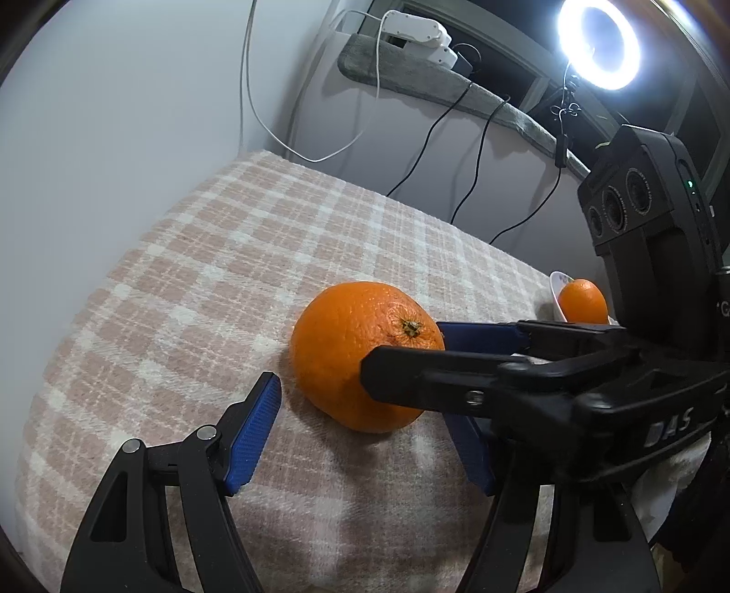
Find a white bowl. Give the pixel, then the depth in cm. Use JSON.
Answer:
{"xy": [554, 284], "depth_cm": 28.0}

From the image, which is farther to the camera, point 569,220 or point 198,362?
point 569,220

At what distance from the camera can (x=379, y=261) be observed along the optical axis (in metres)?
0.228

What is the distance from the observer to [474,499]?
119 mm

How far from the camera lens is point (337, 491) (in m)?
0.106

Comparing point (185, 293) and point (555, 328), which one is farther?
point (185, 293)

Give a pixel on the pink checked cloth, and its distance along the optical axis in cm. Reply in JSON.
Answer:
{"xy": [205, 273], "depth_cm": 15.8}

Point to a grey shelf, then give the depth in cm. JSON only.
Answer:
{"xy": [410, 77], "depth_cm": 32.8}

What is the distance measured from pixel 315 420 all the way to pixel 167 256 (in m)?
0.141

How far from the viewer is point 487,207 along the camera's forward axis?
48.5 centimetres

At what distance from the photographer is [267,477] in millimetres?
99

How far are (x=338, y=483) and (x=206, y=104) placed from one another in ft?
0.905

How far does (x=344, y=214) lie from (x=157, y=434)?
9.09 inches

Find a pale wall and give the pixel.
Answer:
(114,114)

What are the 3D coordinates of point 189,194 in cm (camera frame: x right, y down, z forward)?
(-15.0, -9.6, 19.9)

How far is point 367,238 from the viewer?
0.790 feet

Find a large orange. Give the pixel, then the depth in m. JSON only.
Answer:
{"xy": [351, 356], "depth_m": 0.102}

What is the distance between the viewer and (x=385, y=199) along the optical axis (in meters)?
0.309

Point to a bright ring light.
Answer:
[598, 44]

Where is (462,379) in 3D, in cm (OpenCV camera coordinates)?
(2.6, 2.0, 6.7)

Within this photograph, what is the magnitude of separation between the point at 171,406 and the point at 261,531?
2.70 inches

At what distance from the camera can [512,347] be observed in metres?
0.131

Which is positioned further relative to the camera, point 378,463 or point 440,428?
point 440,428
